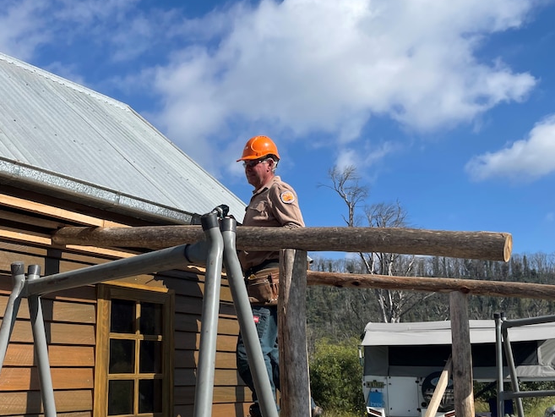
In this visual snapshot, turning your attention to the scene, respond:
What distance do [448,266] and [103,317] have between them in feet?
138

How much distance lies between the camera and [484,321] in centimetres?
1627

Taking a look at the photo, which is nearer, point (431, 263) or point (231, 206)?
point (231, 206)

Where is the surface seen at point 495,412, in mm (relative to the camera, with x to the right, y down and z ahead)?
(4676, 4371, 13882)

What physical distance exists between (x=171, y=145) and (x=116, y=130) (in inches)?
45.8

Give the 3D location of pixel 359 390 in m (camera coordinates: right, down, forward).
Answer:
(2.56, 5.68, 20.11)

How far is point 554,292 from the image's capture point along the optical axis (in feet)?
18.2

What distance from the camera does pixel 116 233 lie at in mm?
4197

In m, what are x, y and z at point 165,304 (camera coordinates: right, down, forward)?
(-0.96, 0.82, 5.48)

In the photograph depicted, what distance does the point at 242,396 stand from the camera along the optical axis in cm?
621

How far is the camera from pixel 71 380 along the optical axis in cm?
455

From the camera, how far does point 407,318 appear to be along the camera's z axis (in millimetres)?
40224

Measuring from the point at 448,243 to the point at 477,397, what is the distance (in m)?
13.7

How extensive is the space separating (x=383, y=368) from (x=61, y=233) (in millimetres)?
12678

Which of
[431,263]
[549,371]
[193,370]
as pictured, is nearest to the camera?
[193,370]

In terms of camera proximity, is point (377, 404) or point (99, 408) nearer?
point (99, 408)

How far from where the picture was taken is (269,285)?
4270 mm

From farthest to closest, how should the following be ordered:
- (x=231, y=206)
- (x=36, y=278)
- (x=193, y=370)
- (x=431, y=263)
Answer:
1. (x=431, y=263)
2. (x=231, y=206)
3. (x=193, y=370)
4. (x=36, y=278)

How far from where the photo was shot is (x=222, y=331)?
605cm

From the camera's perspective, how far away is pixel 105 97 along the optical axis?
27.4ft

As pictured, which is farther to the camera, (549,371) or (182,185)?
(549,371)

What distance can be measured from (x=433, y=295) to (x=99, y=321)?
128 ft

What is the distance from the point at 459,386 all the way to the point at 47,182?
3811 millimetres
